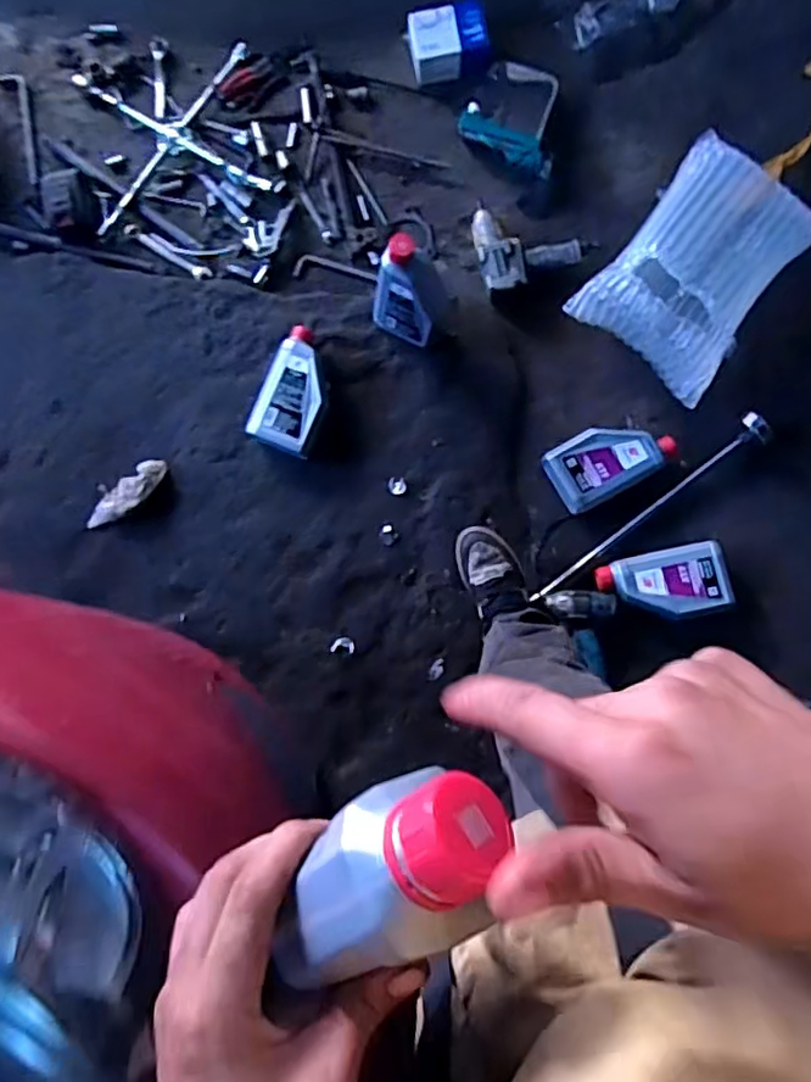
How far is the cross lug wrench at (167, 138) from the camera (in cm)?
145.0
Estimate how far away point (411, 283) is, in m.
1.220
